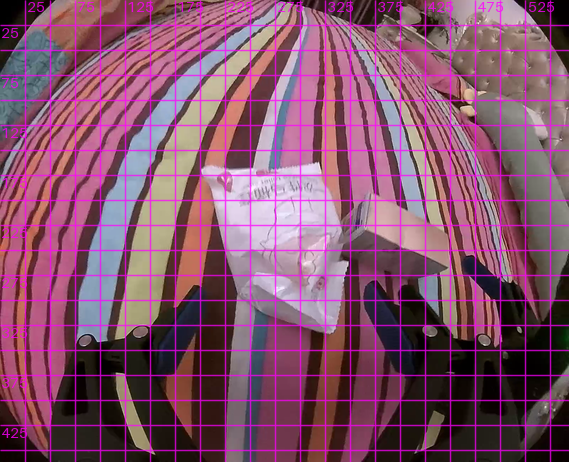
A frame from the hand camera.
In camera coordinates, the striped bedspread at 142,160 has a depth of 5.8 inches.
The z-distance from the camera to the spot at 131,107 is 6.4 inches.
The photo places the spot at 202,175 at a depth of 6.1 inches.
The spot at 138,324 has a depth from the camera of 4.3 inches.
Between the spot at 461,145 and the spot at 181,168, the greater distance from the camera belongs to the spot at 461,145.
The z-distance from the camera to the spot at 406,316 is 2.9 inches.
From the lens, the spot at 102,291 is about 4.2 inches away.
